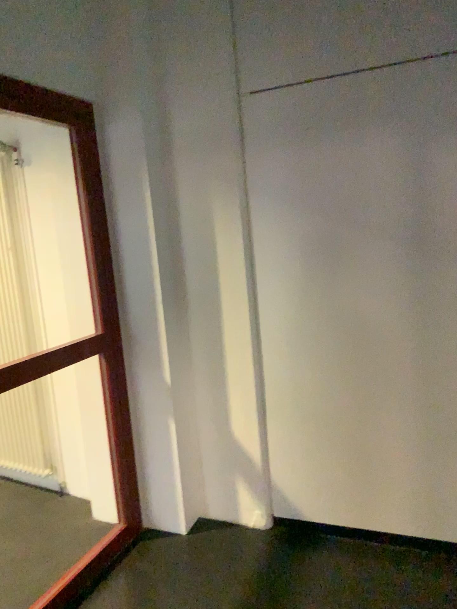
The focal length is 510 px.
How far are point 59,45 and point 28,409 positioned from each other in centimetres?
210

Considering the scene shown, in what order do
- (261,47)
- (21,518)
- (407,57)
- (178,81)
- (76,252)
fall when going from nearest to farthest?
(407,57) → (261,47) → (178,81) → (76,252) → (21,518)

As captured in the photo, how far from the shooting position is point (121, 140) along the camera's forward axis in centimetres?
238

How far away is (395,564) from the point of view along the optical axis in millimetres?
2248

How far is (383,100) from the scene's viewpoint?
82.6 inches

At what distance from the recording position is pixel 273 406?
8.22 feet

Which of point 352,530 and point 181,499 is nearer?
point 352,530

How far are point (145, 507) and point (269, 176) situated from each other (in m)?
1.82

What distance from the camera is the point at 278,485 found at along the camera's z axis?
256cm

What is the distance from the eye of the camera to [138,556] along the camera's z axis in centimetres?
244

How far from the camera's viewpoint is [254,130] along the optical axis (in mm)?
2328

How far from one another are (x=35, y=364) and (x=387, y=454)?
5.25 feet

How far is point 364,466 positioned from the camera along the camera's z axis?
237 centimetres

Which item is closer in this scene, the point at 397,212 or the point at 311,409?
the point at 397,212

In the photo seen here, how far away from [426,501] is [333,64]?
6.46ft

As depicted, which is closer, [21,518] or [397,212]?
[397,212]

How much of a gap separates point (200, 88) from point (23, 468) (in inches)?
101

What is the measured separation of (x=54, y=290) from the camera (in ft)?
9.46

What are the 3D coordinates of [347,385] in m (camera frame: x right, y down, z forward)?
(0.56, 0.41, 2.35)

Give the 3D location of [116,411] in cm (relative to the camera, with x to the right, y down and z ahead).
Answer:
(-57, 58, 258)

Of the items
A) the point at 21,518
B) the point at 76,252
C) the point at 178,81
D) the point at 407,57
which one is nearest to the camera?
the point at 407,57

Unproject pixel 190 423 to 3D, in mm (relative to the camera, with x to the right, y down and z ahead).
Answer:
(-194, 657, 2641)

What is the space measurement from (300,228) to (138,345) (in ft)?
3.24
